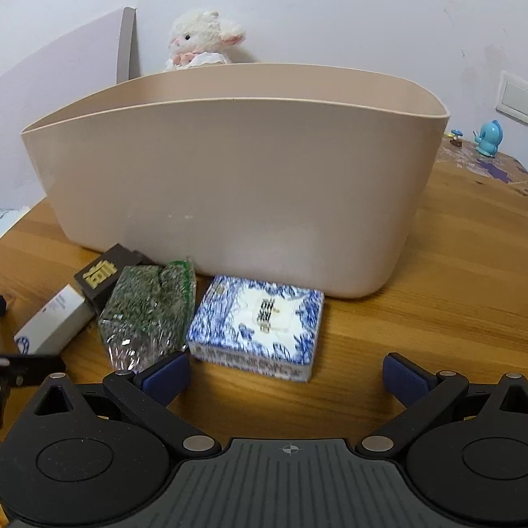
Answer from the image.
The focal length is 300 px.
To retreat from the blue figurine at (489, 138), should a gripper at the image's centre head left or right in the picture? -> left
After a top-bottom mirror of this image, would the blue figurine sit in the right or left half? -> right
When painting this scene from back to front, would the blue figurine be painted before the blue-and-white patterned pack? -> yes
